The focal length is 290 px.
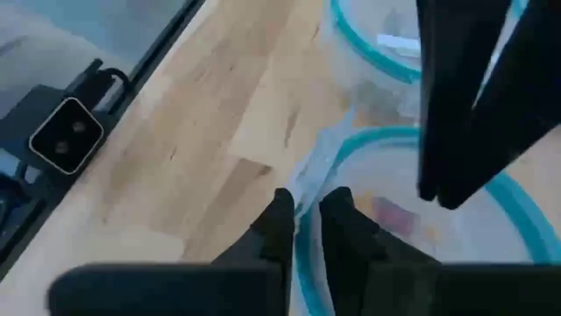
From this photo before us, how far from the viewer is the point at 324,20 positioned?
0.31 m

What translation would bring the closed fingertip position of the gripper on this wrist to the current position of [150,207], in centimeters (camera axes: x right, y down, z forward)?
(-10.4, 1.6, 9.4)

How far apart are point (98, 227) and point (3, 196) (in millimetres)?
69

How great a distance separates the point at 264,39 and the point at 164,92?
114 mm

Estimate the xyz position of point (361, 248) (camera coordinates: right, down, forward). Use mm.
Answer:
(18, 20, 64)

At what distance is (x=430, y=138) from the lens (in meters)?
0.08

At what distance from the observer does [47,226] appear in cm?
19.2

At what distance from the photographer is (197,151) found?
226mm

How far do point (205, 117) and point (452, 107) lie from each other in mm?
204

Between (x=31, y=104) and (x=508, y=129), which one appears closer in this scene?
(x=508, y=129)

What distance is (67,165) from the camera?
0.20m

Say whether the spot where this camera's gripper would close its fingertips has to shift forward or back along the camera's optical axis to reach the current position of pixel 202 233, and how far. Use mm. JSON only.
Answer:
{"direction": "forward", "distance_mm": 88}

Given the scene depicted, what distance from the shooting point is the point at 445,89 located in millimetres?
67

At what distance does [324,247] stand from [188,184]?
0.15m

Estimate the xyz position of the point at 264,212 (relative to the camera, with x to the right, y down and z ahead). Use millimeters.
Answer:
(-5, 16, 84)

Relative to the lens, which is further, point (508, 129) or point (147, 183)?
point (147, 183)

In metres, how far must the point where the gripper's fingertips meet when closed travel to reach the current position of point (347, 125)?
0.15

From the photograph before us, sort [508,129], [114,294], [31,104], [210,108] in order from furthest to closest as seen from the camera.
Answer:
[210,108], [31,104], [508,129], [114,294]

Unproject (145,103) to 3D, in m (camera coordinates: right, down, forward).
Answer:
(-0.116, -0.048, 0.244)

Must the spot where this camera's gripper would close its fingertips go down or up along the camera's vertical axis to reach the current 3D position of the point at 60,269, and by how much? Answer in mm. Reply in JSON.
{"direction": "down", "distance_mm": 53}

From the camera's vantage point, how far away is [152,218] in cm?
20.0

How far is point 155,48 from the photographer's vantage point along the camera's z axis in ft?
0.90

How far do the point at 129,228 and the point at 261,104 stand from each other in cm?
14.2

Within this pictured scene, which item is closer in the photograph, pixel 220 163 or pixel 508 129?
pixel 508 129

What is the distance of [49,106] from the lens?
0.18 meters

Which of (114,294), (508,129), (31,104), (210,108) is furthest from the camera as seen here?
(210,108)

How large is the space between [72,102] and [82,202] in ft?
0.23
